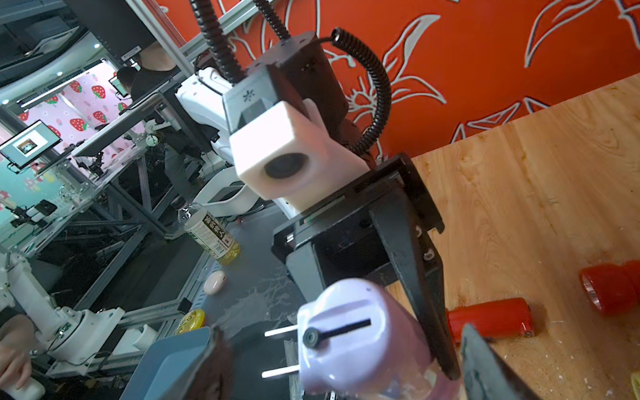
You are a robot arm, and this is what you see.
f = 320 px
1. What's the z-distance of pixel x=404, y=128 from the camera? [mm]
717 millimetres
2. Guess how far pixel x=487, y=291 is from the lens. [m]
0.413 metres
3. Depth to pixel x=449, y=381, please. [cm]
14.5 centimetres
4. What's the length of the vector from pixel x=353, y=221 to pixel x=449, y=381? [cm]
8.3 centimetres
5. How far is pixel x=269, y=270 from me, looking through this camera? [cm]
72.4 centimetres
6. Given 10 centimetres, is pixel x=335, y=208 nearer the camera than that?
no
